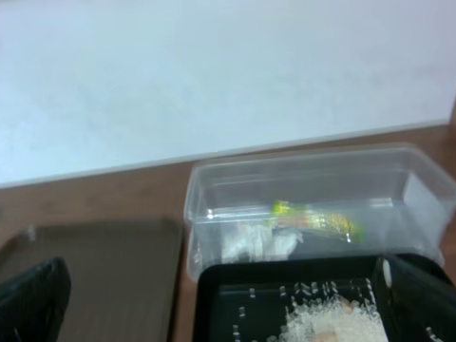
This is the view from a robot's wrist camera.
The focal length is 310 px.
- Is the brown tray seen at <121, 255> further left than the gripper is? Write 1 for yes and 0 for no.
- 1
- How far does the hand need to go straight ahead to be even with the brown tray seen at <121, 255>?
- about 29.7 cm
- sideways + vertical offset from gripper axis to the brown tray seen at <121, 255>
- 14.4 cm left / 24.0 cm down
